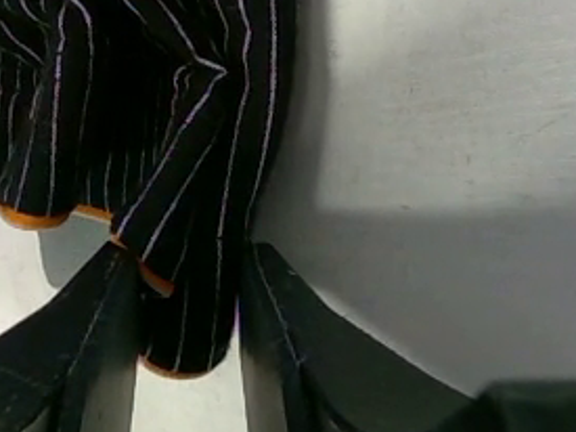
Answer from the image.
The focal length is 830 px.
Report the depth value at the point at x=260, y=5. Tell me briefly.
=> The distance from the camera to the point at x=260, y=5 is 127 millimeters.
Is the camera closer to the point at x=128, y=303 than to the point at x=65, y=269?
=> Yes
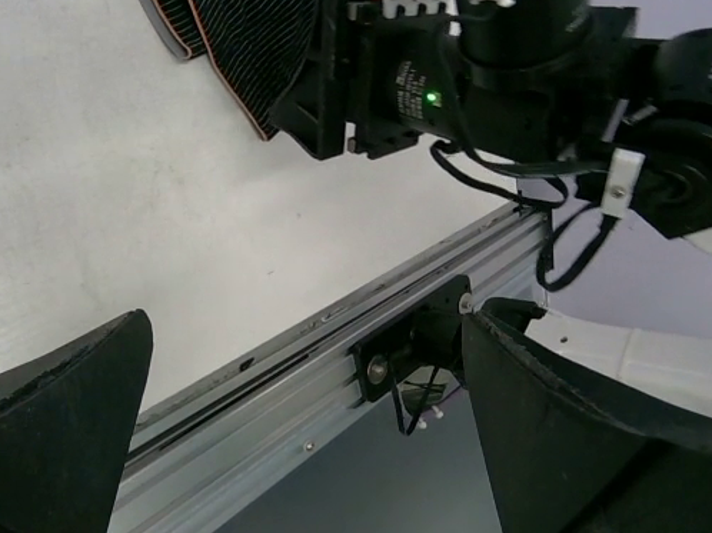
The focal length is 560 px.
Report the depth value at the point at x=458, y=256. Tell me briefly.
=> The distance from the camera to the point at x=458, y=256 is 686 millimeters.
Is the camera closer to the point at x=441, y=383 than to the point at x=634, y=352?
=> No
